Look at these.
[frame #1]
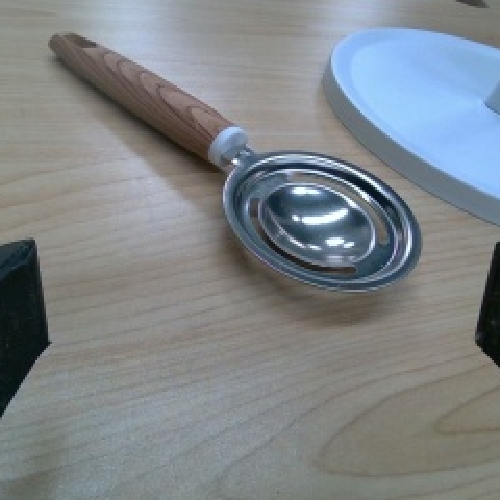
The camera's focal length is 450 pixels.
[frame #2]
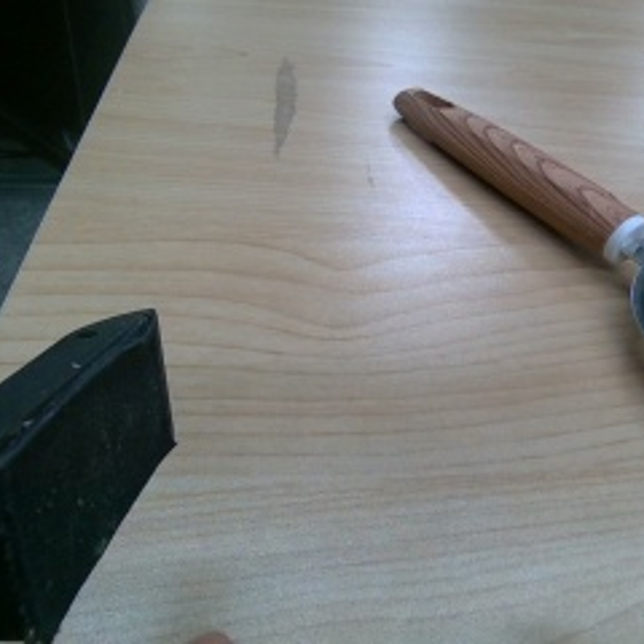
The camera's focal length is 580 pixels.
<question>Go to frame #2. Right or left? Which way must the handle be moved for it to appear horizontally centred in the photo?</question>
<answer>Left</answer>
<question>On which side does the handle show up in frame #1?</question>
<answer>Left</answer>
